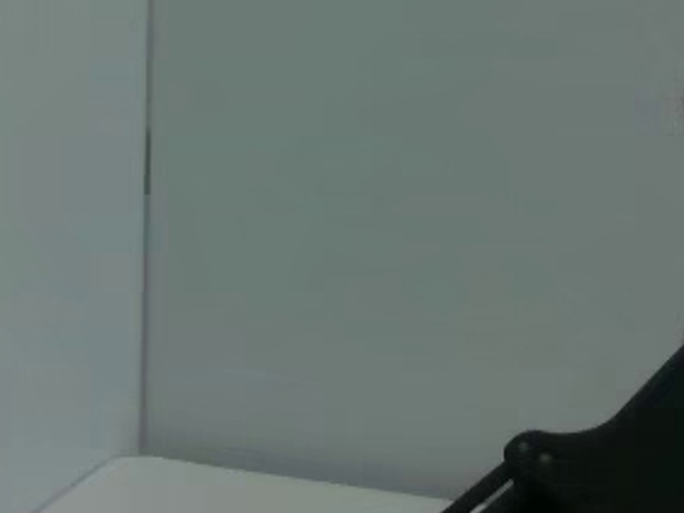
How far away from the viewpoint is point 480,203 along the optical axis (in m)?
0.94

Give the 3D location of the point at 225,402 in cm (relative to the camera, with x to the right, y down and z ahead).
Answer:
(-7.9, 9.9, 100.1)

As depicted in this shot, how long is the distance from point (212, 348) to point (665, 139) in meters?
0.32

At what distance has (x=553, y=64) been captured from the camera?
90.8 centimetres

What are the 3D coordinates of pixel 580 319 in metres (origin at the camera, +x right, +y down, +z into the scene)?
(0.147, 0.039, 0.936)

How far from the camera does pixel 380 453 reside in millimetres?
984

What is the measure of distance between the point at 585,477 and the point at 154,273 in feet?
1.76

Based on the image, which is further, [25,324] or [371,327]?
[371,327]

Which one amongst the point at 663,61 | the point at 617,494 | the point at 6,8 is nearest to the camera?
the point at 617,494

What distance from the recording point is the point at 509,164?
926mm

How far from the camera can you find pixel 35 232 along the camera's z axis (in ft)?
2.75

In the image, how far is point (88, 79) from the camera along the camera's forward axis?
0.88 meters

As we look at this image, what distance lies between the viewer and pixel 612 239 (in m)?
0.92

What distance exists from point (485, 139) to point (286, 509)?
26.1cm

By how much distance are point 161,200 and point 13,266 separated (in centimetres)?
18.0

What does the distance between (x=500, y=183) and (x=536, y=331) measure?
0.10 meters

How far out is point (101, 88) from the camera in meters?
0.90

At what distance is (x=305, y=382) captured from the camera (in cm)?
98.6

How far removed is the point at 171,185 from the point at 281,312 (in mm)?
111

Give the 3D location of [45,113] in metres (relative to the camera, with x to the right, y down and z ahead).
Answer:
(-0.169, -0.082, 0.832)

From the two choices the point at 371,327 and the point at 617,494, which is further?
the point at 371,327

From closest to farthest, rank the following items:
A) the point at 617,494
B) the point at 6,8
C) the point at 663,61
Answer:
the point at 617,494, the point at 6,8, the point at 663,61

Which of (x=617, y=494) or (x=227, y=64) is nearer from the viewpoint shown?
(x=617, y=494)
